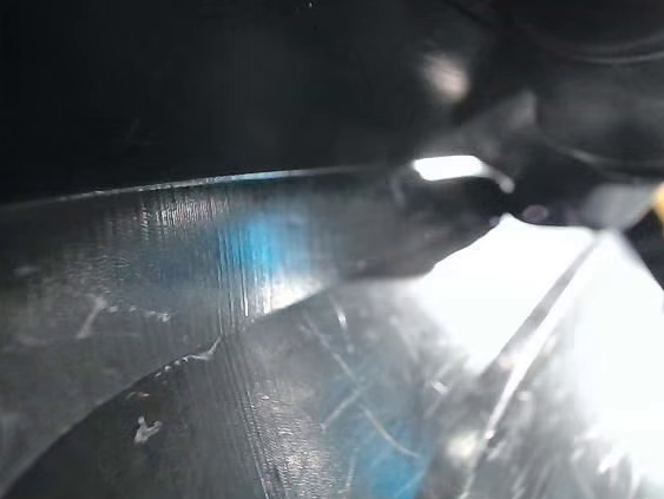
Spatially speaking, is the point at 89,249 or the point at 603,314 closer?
the point at 89,249

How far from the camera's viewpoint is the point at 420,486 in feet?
0.31

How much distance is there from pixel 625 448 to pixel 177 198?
0.18 meters

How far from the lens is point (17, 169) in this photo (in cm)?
8.8

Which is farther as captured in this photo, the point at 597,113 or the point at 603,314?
the point at 603,314

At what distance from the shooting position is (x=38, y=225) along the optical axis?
9.3 cm

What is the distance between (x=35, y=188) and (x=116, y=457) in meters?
0.07

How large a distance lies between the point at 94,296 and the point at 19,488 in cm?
4.1

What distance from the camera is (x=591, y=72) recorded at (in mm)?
87

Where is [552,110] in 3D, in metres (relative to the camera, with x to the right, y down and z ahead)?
(0.065, -0.041, 0.100)

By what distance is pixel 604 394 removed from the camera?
4.91 inches

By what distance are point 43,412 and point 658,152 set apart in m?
0.16

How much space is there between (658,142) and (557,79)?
0.104 feet

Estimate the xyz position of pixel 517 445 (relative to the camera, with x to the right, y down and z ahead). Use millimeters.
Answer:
(59, 62, 108)

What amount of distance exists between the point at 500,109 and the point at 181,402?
120mm

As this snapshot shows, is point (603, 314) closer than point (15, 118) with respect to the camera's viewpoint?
No

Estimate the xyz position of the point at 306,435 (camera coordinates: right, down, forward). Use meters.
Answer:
(-0.006, 0.047, 0.091)

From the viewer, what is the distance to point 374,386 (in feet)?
0.34

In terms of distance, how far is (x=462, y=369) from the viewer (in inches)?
4.41

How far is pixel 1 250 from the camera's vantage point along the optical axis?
0.09 meters

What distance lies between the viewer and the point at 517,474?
108mm
